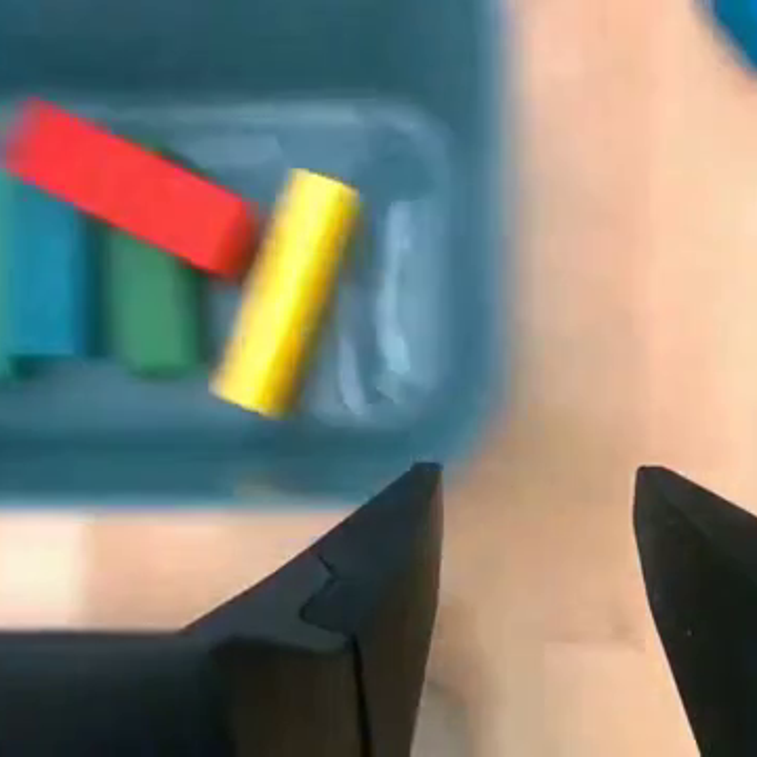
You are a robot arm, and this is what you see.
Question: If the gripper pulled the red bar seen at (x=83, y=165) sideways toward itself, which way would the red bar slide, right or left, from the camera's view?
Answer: Right

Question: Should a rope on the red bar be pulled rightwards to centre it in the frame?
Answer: Yes

